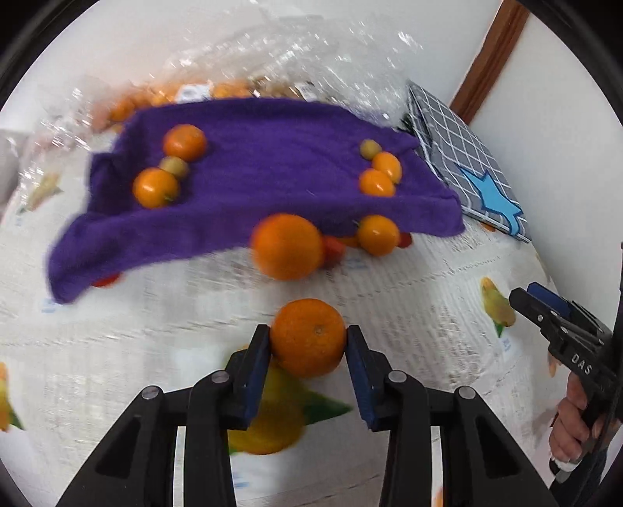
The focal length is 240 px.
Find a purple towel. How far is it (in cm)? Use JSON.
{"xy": [284, 155], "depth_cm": 22.9}
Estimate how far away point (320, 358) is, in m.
0.104
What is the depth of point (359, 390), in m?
0.083
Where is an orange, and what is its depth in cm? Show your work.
Position in the image: (308, 330)
Edge pixels: (301, 299), (314, 377)
Size in the image = √((314 − 301)² + (377 − 299)²) = 79 px
Real size ≈ 3.8 cm
Distance from the camera = focal length × real size / size in the image = 240 × 3.8 / 79 = 11.5 cm
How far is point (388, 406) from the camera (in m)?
0.068
